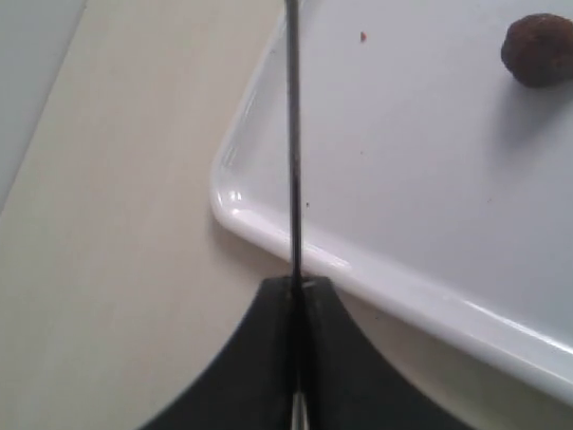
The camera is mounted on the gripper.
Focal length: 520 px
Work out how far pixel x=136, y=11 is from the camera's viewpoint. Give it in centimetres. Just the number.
36.9
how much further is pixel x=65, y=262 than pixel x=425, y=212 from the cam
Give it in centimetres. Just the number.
12.3
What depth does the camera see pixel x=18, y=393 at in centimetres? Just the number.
32.9
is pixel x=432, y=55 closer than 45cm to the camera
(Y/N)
Y
